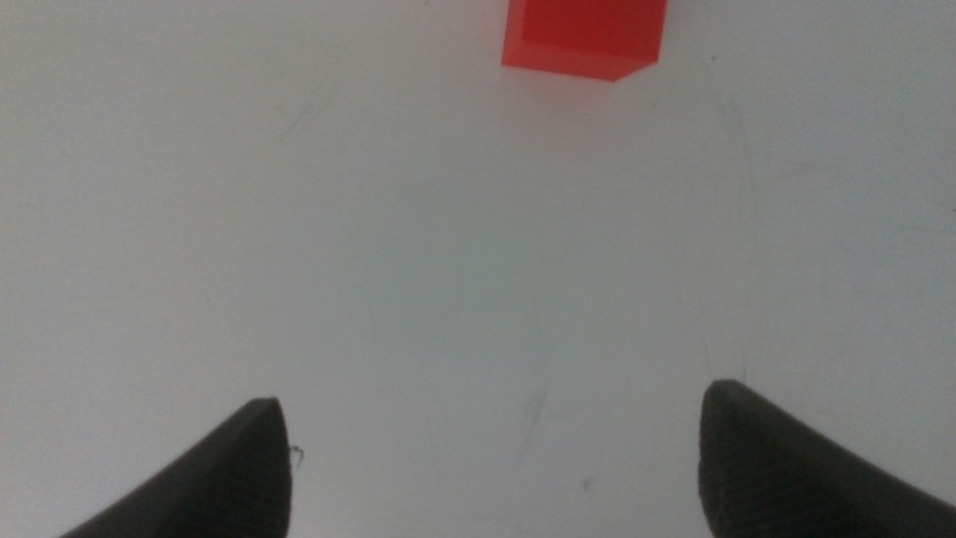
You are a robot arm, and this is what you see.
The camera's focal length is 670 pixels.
Laterally, the red cube lies away from the gripper tips by 1.2 inches right.
Seen from the wrist camera, the red cube sits off the gripper axis vertically, at 2.3 inches up.
The gripper's remaining advance to be level with the red cube is 5.4 inches.
